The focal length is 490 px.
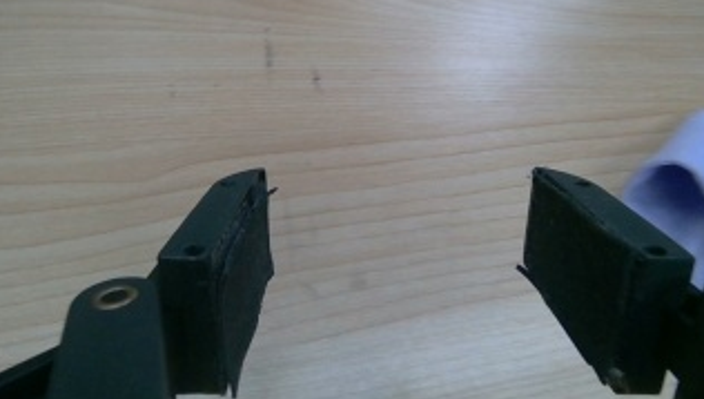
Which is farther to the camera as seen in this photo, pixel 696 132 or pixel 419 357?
pixel 696 132

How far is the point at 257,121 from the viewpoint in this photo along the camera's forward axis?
20.3 centimetres

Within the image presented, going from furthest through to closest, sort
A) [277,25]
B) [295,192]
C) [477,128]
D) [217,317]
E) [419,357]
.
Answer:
[277,25] → [477,128] → [295,192] → [419,357] → [217,317]

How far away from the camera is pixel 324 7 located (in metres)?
0.255

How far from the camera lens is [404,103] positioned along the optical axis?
0.221 m

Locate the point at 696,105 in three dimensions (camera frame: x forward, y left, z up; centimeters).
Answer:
(25.0, -18.0, 4.9)

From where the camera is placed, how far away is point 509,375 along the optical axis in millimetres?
156

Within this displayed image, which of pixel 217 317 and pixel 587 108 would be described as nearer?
pixel 217 317

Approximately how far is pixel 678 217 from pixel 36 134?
259 mm

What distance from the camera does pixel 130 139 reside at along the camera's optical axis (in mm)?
189

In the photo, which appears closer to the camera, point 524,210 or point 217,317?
point 217,317

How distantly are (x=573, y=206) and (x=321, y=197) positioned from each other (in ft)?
0.363

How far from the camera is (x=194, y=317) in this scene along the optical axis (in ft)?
0.232

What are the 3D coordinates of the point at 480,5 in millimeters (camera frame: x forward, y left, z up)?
(278, -75, 113)

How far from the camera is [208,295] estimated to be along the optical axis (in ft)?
0.229

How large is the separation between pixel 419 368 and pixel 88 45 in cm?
19.7

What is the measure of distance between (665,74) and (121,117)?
0.276 meters

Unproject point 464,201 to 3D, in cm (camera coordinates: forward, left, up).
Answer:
(19.4, -4.5, -0.1)

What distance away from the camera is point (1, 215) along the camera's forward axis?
0.164m

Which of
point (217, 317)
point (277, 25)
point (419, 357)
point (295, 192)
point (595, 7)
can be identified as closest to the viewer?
point (217, 317)

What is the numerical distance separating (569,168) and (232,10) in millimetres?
181

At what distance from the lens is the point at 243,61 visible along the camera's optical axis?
22.3 cm

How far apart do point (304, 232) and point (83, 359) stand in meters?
0.121
